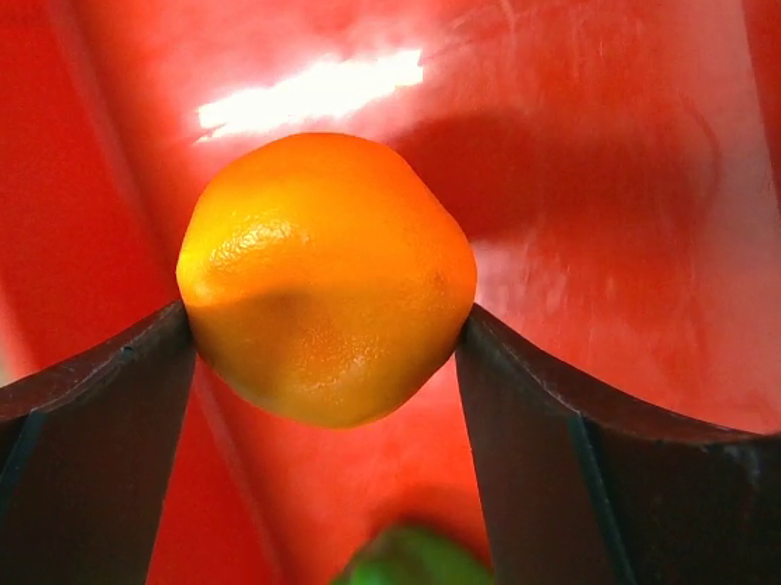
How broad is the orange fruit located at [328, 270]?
Approximately 6.7 cm.

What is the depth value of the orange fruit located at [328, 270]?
Maybe 11.5 cm.

